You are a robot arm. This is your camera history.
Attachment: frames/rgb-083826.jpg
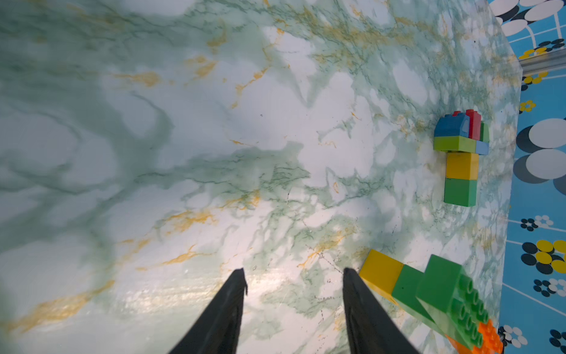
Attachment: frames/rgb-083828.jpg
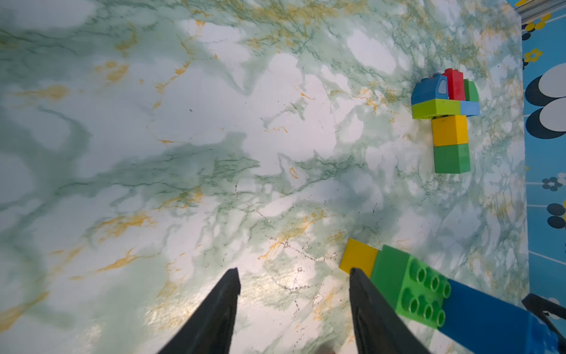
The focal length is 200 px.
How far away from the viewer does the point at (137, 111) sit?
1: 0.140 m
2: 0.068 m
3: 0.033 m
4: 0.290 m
1
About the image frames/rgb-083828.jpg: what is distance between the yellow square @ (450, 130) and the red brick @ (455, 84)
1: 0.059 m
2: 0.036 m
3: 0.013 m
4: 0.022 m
1
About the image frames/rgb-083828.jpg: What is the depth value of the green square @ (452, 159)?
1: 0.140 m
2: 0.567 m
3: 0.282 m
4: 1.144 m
3
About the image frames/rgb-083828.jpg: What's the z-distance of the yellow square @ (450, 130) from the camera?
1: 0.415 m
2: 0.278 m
2
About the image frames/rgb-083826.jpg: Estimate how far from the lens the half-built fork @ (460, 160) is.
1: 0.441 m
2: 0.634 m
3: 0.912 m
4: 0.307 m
4
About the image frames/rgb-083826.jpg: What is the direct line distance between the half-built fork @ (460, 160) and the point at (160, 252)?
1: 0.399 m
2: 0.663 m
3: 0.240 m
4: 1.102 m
1
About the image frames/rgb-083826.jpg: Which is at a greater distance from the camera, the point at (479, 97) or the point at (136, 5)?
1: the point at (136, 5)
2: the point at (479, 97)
2
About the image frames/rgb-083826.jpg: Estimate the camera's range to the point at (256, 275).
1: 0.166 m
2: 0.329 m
1
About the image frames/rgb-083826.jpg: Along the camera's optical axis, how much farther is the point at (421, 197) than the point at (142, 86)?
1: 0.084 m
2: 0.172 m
2
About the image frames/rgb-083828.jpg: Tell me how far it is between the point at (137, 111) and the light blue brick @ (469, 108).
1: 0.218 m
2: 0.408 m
2
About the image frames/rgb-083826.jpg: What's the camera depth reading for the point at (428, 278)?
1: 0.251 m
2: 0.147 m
2
